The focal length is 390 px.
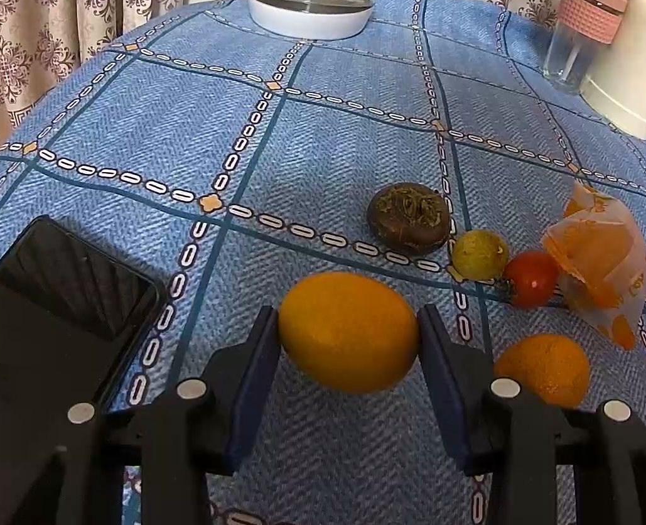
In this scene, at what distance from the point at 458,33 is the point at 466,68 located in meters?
0.127

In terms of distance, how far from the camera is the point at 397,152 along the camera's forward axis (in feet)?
0.776

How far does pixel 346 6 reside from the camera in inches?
14.05

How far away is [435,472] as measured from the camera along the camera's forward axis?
0.388 feet

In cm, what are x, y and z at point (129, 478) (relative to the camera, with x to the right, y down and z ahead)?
(-6.4, 7.3, 10.1)

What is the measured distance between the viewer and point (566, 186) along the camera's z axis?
247 millimetres

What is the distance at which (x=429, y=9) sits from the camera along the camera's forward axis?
0.429 meters

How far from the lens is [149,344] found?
0.134 metres

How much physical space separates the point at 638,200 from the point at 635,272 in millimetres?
176

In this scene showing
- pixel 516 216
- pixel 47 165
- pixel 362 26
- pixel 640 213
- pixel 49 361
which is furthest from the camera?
pixel 362 26

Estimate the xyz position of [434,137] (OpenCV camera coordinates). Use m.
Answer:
(0.078, -0.087, 0.253)

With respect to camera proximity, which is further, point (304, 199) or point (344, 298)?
point (304, 199)

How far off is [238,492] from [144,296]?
0.259 ft

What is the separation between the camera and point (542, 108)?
318mm

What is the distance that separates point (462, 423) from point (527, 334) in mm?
115

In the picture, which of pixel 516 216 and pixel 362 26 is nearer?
pixel 516 216

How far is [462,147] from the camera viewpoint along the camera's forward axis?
252 mm

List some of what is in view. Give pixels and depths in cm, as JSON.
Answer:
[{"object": "big orange", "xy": [349, 333], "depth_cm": 10.6}]
